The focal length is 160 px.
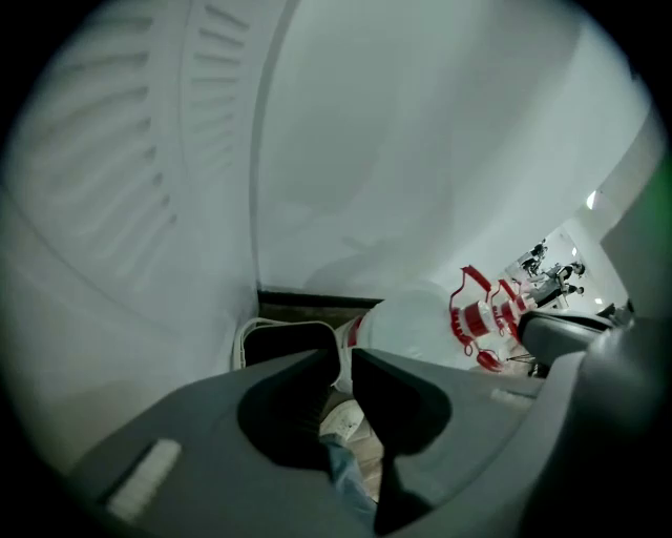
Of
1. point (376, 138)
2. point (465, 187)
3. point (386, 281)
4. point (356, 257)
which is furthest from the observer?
point (386, 281)

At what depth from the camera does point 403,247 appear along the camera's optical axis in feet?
1.202

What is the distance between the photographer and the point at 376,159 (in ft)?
0.636

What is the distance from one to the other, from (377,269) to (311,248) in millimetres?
200

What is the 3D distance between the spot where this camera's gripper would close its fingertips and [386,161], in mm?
231

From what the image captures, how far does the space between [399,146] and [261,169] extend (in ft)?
0.628

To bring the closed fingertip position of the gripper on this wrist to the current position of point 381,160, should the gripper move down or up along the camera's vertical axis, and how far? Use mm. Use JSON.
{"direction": "up", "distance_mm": 205}

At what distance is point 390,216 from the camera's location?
287mm

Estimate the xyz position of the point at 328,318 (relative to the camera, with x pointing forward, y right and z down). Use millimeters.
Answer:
(610, -39, 203)

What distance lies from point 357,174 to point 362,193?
35 mm

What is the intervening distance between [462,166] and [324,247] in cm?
30.2

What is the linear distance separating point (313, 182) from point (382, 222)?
15.2 centimetres

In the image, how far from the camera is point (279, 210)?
251 mm

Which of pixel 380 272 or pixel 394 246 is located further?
pixel 380 272

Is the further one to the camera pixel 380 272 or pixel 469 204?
pixel 380 272

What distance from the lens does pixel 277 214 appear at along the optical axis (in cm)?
25.8

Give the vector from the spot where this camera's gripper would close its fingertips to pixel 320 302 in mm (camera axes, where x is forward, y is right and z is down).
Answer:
(469, -71, 75)

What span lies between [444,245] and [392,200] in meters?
0.222

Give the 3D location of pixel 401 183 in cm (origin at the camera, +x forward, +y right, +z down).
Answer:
(22.7, 10.2, -13.6)

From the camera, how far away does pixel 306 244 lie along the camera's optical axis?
0.330 meters

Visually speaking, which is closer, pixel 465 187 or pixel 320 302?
pixel 465 187

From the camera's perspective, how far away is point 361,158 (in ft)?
0.629

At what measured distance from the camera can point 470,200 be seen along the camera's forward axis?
0.806 feet

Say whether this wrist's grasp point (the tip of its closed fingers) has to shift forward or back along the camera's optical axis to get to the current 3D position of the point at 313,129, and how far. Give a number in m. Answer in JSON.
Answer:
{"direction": "forward", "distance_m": 0.046}

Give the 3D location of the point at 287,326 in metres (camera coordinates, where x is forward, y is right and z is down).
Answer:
(0.390, -0.133, 0.154)

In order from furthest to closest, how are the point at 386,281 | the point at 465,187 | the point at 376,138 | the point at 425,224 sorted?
the point at 386,281
the point at 425,224
the point at 465,187
the point at 376,138

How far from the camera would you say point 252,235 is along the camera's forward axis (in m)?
0.287
